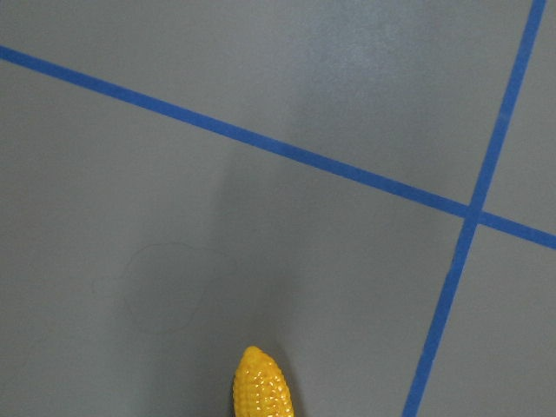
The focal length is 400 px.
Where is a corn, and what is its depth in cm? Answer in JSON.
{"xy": [261, 391], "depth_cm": 25.7}
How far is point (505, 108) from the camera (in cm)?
29.9
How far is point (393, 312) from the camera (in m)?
0.292
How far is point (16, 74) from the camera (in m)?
0.305
